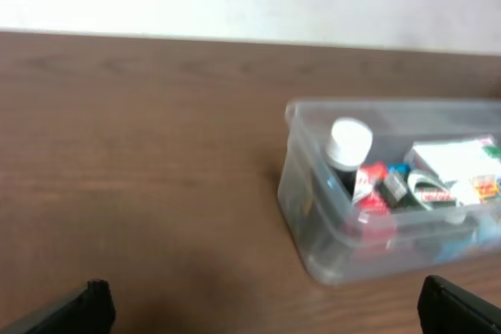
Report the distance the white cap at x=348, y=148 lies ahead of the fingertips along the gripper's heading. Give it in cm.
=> 13.4 centimeters
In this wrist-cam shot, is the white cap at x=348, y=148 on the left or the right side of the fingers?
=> right
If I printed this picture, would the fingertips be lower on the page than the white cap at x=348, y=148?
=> yes
